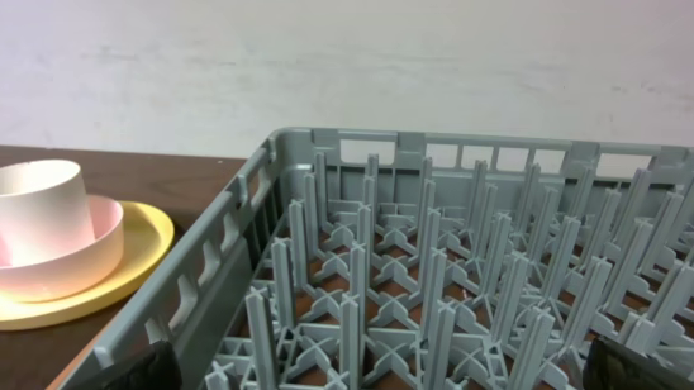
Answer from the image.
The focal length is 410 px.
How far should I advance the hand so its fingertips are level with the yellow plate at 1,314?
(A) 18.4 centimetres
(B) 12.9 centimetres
(A)
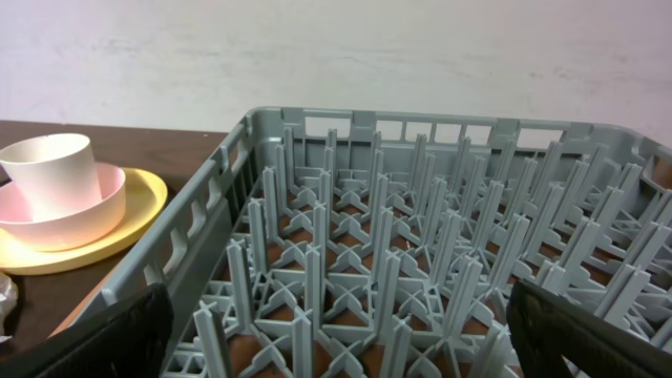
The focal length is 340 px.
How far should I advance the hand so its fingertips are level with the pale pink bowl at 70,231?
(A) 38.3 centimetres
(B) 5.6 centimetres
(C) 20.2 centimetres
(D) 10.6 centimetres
(C)
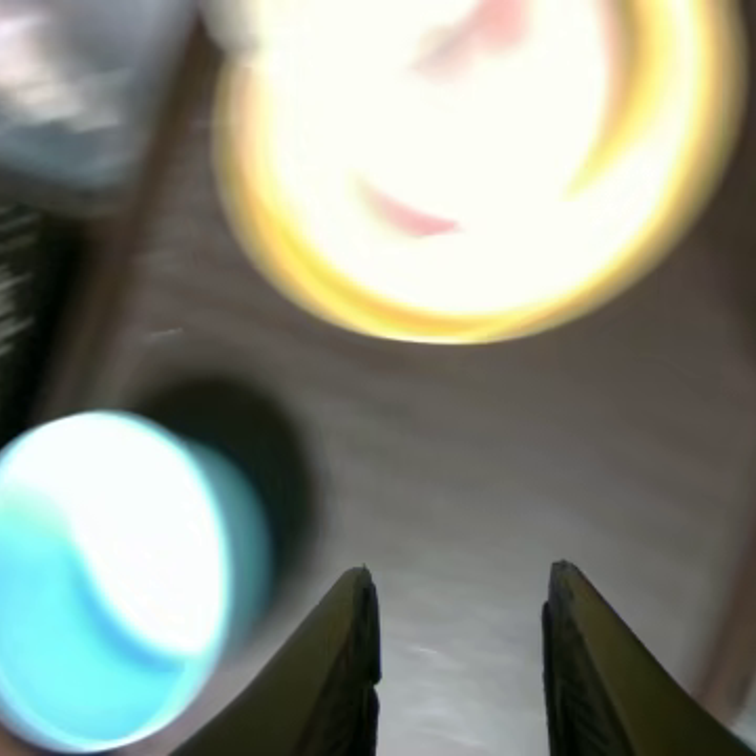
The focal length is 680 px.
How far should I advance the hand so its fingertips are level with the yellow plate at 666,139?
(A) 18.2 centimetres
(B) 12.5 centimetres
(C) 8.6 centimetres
(A)
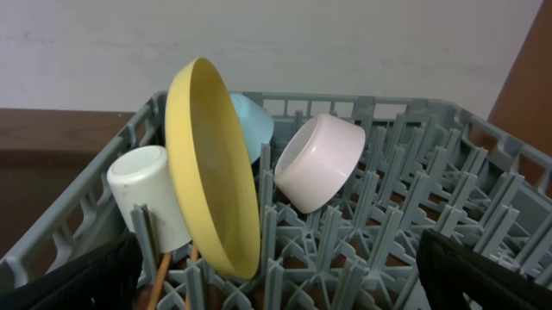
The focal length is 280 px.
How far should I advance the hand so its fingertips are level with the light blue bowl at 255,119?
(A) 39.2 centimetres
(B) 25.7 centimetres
(B)
